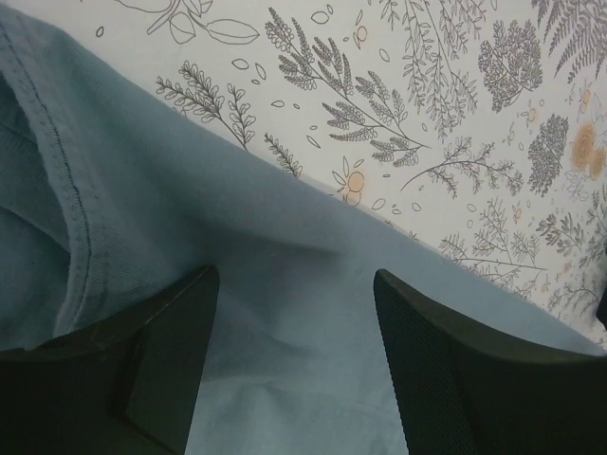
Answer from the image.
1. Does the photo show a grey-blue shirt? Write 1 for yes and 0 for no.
1
